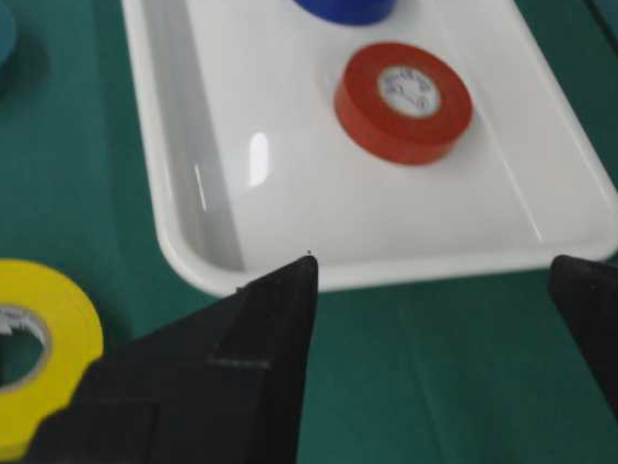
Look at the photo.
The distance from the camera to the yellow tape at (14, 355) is 0.279 m.
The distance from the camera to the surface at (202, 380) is 0.089 m.
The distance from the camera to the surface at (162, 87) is 0.331 m.
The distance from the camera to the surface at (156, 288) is 0.310 m.
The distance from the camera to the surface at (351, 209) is 0.358 m.
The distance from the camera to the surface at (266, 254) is 0.332 m.
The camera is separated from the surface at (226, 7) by 0.417 m.
